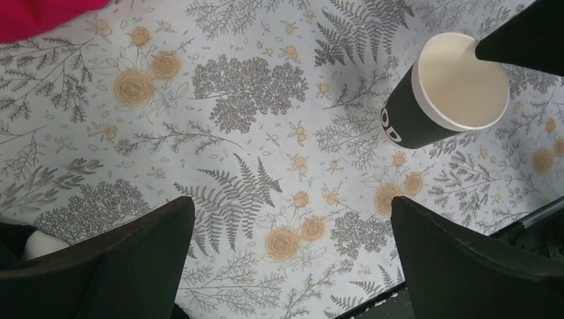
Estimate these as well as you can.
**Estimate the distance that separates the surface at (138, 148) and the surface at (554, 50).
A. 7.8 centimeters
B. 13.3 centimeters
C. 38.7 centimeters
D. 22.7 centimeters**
C. 38.7 centimeters

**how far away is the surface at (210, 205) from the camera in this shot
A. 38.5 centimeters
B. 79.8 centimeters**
A. 38.5 centimeters

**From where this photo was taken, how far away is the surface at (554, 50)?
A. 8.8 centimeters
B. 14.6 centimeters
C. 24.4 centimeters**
C. 24.4 centimeters

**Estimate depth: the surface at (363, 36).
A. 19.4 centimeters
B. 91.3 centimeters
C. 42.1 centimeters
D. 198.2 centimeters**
C. 42.1 centimeters

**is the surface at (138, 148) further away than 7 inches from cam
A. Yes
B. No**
A. Yes

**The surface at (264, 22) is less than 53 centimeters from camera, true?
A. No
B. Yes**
B. Yes

